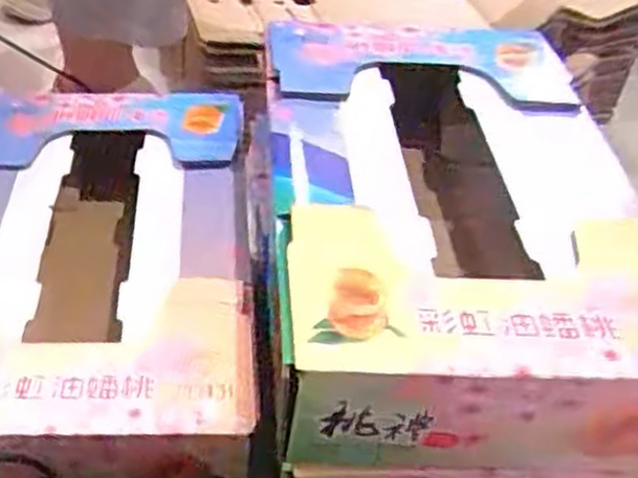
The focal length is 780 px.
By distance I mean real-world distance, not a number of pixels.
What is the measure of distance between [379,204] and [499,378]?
0.188 meters

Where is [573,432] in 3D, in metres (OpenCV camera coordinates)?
(0.146, 0.112, 0.467)

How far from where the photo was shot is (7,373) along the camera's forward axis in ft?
1.648

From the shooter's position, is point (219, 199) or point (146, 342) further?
point (219, 199)

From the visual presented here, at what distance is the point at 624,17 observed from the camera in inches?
42.48

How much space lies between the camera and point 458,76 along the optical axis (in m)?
0.670

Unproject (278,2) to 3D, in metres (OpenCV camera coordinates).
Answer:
(-0.062, -0.354, 1.156)

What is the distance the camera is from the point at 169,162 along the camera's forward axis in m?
0.700

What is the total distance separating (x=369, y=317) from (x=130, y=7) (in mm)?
517

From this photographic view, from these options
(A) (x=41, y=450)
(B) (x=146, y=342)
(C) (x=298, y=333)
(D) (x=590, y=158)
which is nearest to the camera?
(C) (x=298, y=333)

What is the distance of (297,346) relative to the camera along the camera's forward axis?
16.80 inches

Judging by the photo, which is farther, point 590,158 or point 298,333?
point 590,158

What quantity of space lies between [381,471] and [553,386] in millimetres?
118

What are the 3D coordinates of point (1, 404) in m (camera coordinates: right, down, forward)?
(-0.205, 0.107, 0.484)

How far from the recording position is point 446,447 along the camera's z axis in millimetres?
468

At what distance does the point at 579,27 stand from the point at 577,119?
0.513 metres

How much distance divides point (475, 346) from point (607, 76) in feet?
2.621

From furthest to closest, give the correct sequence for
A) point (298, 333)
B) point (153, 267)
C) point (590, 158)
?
point (590, 158), point (153, 267), point (298, 333)

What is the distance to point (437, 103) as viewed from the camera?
2.220 ft

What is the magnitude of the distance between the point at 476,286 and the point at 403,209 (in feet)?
0.405

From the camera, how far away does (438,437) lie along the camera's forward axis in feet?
1.514

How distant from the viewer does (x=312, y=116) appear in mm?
617

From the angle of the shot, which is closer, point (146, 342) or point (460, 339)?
point (460, 339)
